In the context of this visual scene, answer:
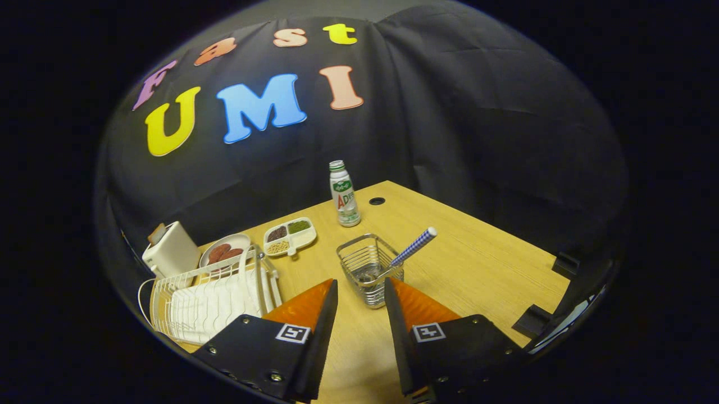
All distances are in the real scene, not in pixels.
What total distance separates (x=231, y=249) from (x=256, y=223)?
0.262 metres

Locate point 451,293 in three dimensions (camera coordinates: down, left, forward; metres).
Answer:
(0.153, -0.138, 0.239)

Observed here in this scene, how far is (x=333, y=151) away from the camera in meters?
0.761

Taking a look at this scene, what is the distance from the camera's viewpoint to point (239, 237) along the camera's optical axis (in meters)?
0.484

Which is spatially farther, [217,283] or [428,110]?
[428,110]

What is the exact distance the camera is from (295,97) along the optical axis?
23.59 inches

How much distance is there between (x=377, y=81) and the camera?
728 mm

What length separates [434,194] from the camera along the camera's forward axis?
0.897 metres

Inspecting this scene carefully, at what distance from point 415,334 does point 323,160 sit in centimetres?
78.3

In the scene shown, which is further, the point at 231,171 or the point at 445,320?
the point at 231,171

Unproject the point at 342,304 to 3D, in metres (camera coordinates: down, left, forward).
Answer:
(0.181, 0.036, 0.264)

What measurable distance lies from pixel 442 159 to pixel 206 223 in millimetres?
1099

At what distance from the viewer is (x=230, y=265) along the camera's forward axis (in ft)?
1.110

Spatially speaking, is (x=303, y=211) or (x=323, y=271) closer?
(x=323, y=271)

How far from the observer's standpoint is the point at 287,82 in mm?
552

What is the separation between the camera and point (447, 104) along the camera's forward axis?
2.047 feet

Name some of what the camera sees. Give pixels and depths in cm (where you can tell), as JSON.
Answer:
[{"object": "small wire basket", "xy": [365, 264]}, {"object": "upright bottle", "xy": [344, 194], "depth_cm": 43.7}, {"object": "blue-and-white checked handle", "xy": [414, 247], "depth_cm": 19.4}, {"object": "white toaster", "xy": [169, 249]}, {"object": "white wire dish rack", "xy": [207, 297]}, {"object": "wooden table", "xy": [477, 264], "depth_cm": 27.7}]

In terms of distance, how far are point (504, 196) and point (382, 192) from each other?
50.7 centimetres
